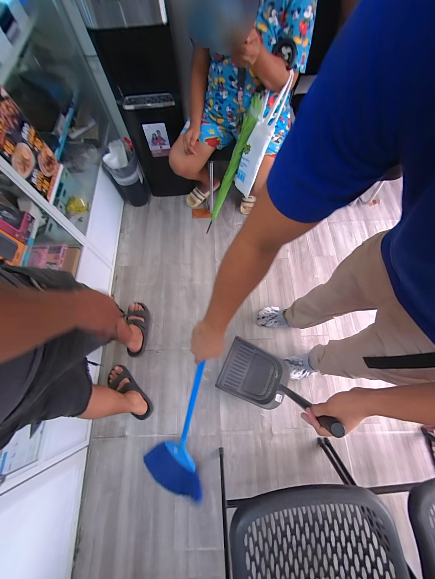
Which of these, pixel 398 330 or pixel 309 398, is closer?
pixel 398 330

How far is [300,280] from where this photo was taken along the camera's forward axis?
50.61 inches

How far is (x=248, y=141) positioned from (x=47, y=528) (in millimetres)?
1812

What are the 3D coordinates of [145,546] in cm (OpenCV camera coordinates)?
(-29.1, 104.6, 87.0)

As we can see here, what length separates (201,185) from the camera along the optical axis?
4.732 ft

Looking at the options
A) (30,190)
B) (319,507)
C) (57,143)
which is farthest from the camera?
(57,143)

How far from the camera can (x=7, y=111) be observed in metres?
0.622

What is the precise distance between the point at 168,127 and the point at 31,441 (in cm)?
144.9

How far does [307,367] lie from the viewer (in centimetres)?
102.6

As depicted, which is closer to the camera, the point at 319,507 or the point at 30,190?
the point at 319,507

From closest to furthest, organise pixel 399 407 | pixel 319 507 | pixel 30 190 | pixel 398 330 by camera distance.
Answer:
1. pixel 399 407
2. pixel 398 330
3. pixel 319 507
4. pixel 30 190

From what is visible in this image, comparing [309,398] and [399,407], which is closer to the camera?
[399,407]

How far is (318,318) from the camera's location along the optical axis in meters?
0.890

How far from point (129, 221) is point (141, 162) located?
35.5 centimetres

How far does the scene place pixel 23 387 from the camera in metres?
0.319

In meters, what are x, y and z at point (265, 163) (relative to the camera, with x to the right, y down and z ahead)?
(0.221, -0.584, 0.991)

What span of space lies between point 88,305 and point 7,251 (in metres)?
0.499

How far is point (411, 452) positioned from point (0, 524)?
1677 mm

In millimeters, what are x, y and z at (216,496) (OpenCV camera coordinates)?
(-4, 891, 919)

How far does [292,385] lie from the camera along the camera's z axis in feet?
3.459

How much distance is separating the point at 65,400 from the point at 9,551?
2.452 ft

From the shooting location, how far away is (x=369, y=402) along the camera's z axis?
1.308ft

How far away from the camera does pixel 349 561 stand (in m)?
0.540
